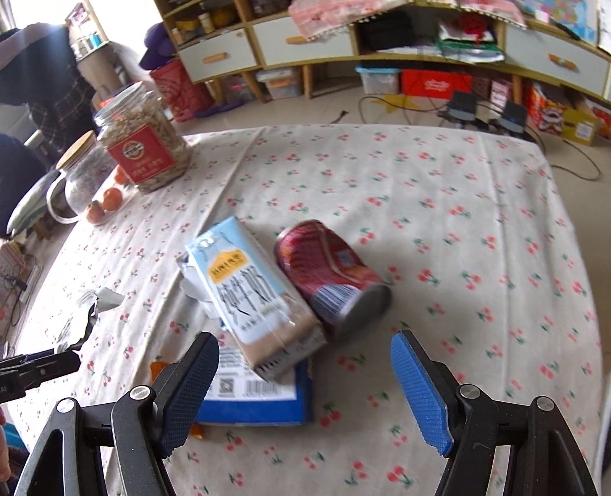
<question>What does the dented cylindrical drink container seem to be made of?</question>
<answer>It seems to be made of thin metal.</answer>
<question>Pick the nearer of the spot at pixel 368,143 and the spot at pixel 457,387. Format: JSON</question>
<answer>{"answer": "spot at pixel 457,387"}</answer>
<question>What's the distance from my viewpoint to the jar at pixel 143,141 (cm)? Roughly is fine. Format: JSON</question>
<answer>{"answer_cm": 32}</answer>
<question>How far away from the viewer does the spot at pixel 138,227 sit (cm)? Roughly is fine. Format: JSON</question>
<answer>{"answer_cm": 35}</answer>
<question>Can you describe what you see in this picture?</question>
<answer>A gripper is open over a table with a cherry-patterned cover, where a carton, a crumpled dark red can and a blue box are piled together, with jars at the left and drawers and boxes in the background.</answer>
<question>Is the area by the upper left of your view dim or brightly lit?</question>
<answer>Brightly lit, somewhat washed out</answer>
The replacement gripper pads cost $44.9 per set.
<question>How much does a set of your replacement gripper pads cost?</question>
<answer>A set costs $44.9.</answer>
